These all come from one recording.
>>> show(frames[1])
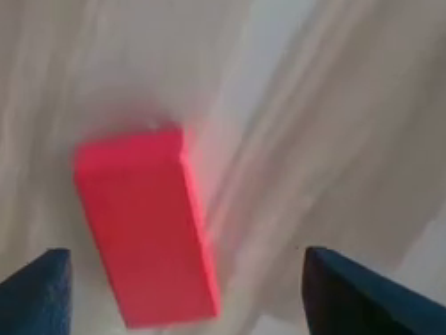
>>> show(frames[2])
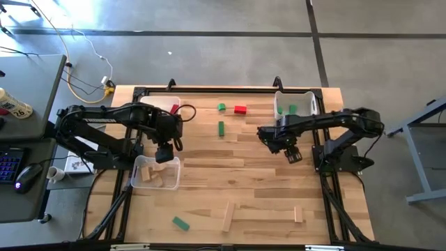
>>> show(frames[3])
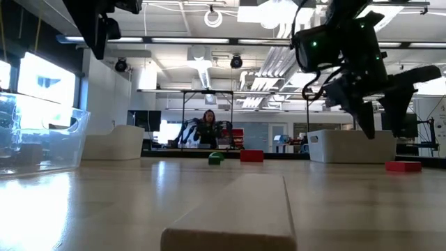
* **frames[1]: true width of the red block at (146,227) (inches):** 1.3
